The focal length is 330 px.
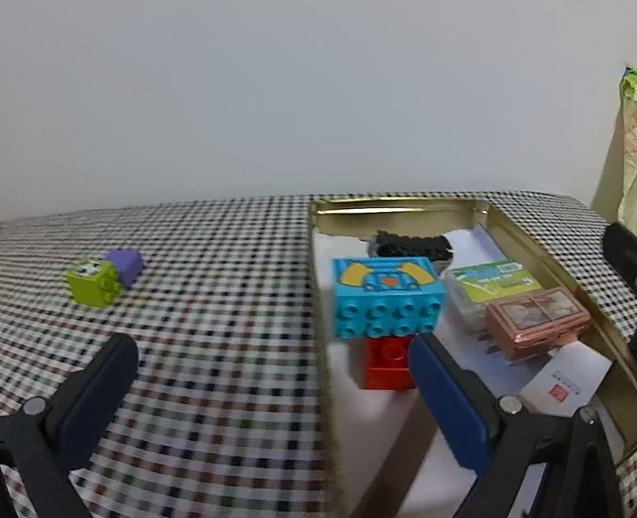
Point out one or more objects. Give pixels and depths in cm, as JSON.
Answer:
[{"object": "green cube", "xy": [95, 283], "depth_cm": 21.8}, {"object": "red block", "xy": [386, 361], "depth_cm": 17.0}, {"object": "gold-coloured tin tray", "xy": [394, 203], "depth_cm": 29.6}, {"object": "purple block", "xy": [127, 264], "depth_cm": 25.6}, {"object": "blue block", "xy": [386, 297], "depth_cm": 16.3}]

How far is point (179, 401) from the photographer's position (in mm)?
170

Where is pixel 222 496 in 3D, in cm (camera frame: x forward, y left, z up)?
(12.5, 4.1, -11.6)

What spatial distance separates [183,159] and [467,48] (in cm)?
41.3

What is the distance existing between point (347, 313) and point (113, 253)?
0.762 ft

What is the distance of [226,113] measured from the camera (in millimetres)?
371

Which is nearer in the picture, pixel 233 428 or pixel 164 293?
pixel 233 428

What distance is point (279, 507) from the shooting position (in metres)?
0.123

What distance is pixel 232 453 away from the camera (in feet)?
0.480

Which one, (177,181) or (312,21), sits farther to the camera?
(177,181)

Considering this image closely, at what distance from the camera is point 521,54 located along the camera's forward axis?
341 millimetres

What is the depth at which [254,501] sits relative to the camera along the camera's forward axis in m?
0.124

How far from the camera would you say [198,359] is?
199 millimetres

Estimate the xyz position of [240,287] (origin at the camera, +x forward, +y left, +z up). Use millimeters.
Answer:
(265, 63, -24)

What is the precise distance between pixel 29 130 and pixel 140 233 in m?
0.287

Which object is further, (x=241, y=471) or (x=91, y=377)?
(x=241, y=471)

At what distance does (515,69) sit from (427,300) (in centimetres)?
41.3

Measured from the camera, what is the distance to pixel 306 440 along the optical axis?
15.6 centimetres
